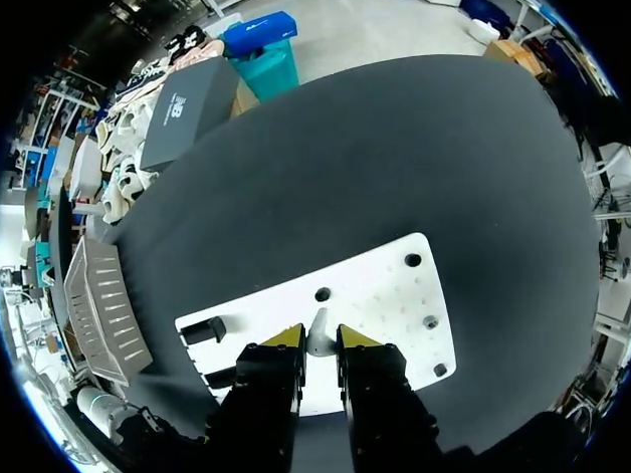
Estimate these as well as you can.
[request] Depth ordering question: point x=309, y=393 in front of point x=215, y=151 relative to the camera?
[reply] yes
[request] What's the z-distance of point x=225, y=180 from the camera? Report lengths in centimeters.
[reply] 20.7
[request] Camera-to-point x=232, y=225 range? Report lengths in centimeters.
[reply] 20.4
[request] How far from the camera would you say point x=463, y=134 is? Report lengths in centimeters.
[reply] 16.3
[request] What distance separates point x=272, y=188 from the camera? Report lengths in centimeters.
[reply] 19.7
